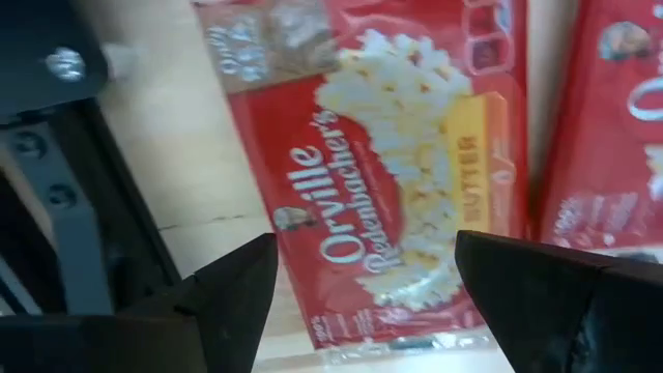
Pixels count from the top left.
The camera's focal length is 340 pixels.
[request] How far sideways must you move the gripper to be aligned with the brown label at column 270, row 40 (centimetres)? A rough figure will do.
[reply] left: 3 cm
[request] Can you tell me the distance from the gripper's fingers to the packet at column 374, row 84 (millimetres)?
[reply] 53 mm
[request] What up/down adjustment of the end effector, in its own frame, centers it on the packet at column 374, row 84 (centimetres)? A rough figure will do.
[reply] up: 5 cm
